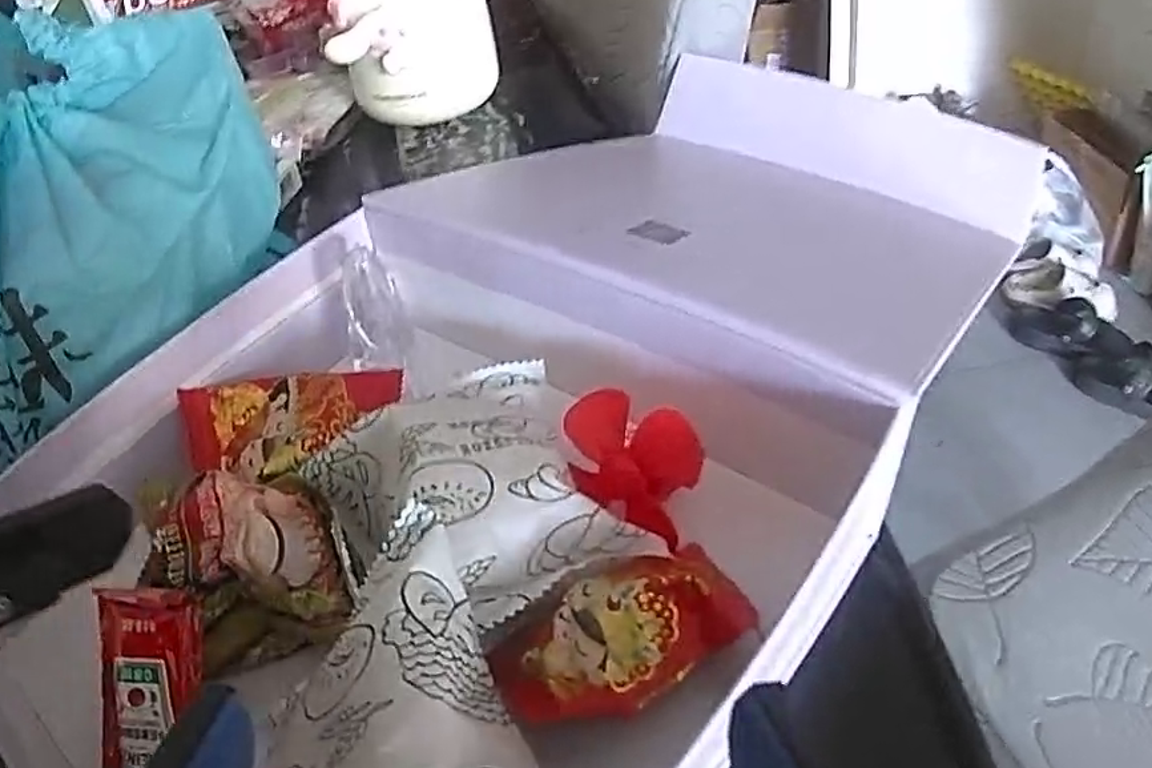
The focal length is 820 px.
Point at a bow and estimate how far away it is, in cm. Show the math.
Location: (647, 461)
Opposite edges: (569, 413), (685, 487)
Span in the image = sqrt((685 - 569)^2 + (487 - 413)^2) = 138 px
Real span: about 4.2 cm
Depth = focal length * real span / span in the image = 820 * 4.2 / 138 = 25.0 cm
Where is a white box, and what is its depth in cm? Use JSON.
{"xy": [780, 262], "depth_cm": 26.6}
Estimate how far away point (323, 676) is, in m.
0.18
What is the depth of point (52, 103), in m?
0.24
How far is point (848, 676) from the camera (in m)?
0.21
